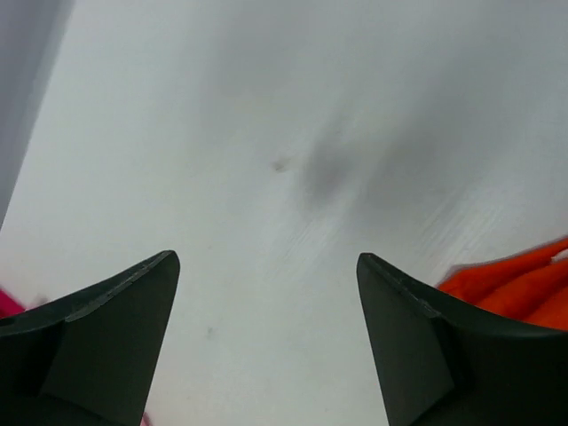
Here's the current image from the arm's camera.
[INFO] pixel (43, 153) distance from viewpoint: 382 mm
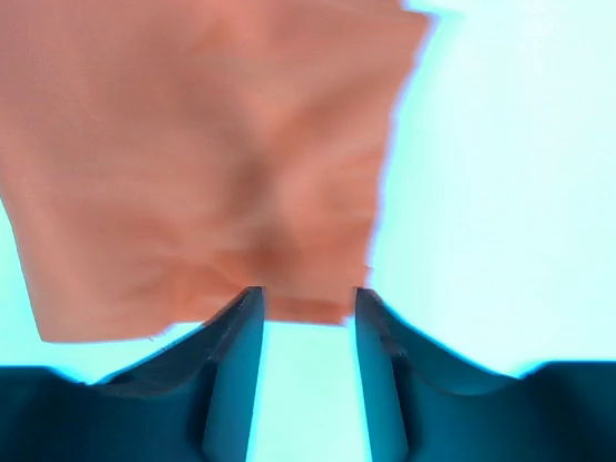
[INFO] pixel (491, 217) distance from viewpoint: 335 mm
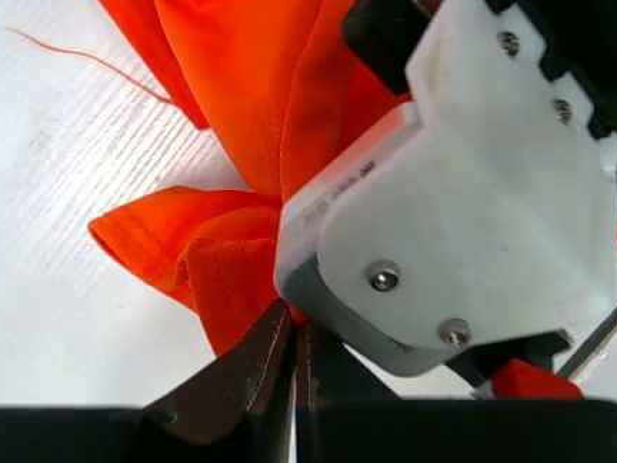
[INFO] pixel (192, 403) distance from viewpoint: 80 mm
